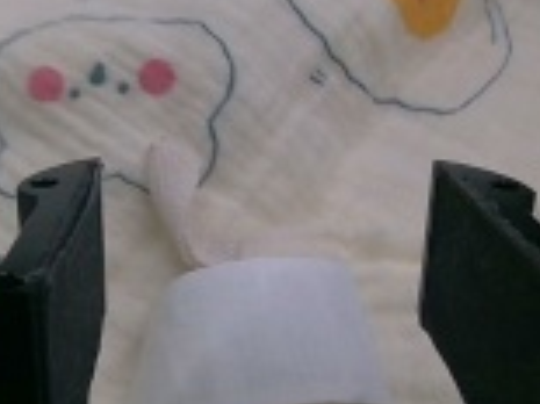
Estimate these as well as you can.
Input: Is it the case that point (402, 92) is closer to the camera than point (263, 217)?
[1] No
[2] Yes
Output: [1] No
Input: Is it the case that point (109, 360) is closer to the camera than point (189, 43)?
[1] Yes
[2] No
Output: [1] Yes
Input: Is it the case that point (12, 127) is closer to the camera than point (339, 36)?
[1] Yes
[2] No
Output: [1] Yes
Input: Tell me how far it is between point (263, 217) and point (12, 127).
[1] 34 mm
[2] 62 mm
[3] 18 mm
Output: [2] 62 mm
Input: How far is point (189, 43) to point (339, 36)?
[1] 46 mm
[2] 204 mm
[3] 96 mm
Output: [1] 46 mm
